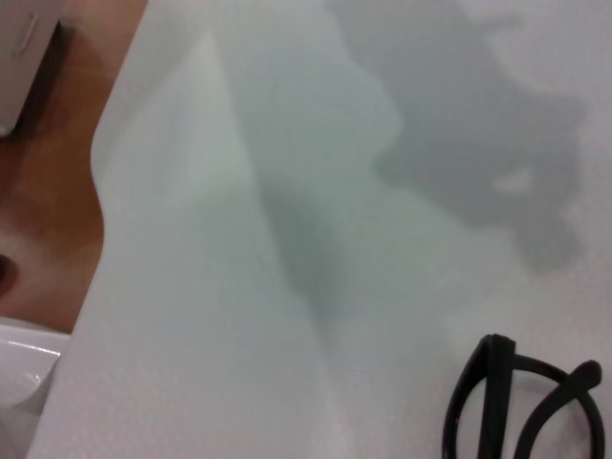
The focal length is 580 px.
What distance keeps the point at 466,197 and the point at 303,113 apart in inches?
3.08

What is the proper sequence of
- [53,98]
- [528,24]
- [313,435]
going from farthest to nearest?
[53,98]
[528,24]
[313,435]

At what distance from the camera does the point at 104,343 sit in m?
0.22

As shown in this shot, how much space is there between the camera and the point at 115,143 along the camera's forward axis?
25.0cm

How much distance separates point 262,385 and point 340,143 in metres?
0.10

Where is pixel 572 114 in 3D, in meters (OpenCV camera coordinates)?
(0.111, -0.050, 0.250)

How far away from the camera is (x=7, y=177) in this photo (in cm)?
104.0

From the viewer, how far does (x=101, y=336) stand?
0.714 ft

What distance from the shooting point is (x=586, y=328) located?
0.21 meters

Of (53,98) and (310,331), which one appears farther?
(53,98)

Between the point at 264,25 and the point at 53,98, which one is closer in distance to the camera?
the point at 264,25

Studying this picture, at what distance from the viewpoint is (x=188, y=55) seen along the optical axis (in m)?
0.27

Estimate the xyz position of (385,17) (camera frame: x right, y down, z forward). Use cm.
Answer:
(3.4, -10.0, 27.3)

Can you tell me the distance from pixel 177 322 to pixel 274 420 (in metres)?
0.05

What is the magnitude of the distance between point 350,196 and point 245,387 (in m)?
0.09

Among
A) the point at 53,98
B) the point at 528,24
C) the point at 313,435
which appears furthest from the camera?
the point at 53,98

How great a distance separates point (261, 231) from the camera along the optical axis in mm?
231

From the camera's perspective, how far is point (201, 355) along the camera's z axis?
0.698ft

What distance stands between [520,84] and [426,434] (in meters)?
0.15

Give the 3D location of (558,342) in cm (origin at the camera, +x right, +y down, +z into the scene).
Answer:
(9.0, 4.1, 21.3)

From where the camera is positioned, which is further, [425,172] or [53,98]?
[53,98]

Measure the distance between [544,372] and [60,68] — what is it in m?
1.13

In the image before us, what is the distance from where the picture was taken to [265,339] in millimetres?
214
